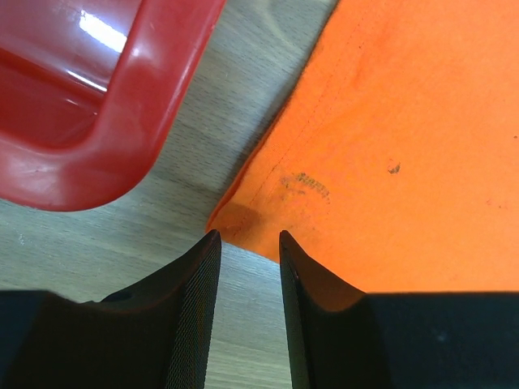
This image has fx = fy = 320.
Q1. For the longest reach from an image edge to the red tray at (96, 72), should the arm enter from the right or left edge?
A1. right

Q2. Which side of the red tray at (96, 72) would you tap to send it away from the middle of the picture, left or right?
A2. right

